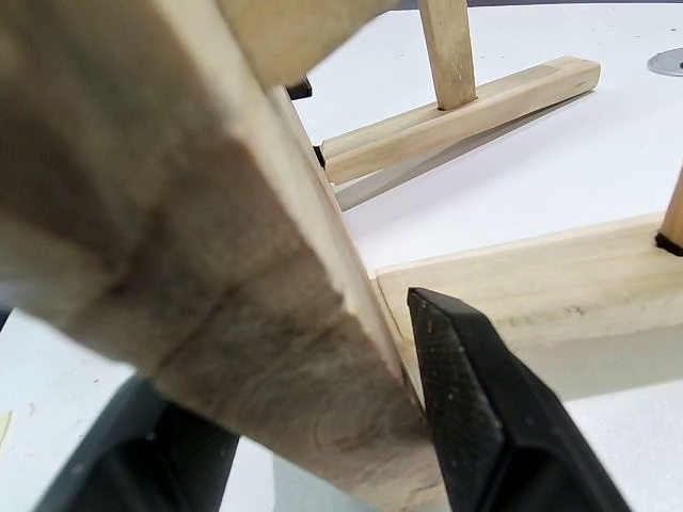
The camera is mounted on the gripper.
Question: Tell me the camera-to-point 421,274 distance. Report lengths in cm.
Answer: 15.1 centimeters

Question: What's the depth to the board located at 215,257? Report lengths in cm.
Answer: 4.6 centimeters

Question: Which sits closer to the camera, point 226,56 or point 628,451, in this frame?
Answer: Point 226,56

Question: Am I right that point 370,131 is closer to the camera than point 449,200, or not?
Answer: Nope

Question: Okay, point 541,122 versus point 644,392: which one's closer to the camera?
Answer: Point 644,392

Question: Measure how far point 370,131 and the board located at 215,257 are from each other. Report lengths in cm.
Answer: 26.3 centimeters

